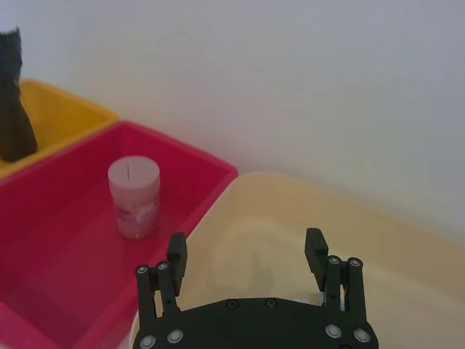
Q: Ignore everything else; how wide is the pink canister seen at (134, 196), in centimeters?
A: 4.6 centimeters
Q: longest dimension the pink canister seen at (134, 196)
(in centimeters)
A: 9.3 centimeters
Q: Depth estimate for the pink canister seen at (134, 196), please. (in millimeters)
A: 277 millimeters
